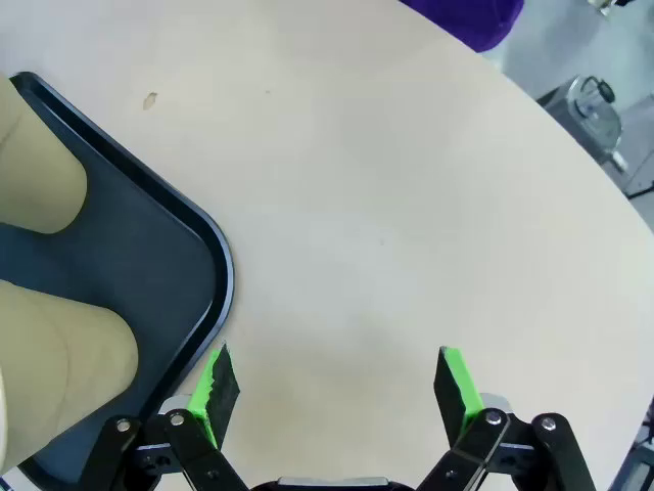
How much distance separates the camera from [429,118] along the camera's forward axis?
285mm

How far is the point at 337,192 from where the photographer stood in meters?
0.264

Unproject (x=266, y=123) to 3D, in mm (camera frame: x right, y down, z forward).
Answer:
(-50, -100, 266)

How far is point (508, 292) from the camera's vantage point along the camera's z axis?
0.884 feet

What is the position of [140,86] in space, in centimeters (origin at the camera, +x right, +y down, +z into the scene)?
(-15.9, -14.0, 25.7)

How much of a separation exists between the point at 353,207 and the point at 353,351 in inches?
3.99

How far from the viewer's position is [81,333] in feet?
0.497

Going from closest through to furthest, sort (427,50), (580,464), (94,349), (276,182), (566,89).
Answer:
(580,464)
(94,349)
(276,182)
(427,50)
(566,89)

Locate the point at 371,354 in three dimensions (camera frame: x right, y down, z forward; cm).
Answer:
(2.7, 6.8, 24.8)

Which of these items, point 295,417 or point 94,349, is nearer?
point 94,349

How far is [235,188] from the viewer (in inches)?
10.02

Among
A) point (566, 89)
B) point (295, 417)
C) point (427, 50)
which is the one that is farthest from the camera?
point (566, 89)

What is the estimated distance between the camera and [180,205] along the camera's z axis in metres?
0.235

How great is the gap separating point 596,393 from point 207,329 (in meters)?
0.340

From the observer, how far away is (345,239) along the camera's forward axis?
259 mm

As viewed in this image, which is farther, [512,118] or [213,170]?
[512,118]

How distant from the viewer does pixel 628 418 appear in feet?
0.878

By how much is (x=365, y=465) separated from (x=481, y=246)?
0.612 feet

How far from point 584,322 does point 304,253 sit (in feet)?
0.835

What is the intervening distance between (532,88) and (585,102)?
1.467 feet

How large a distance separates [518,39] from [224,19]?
5.205ft

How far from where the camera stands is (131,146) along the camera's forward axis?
249 millimetres

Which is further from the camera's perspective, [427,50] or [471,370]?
[427,50]
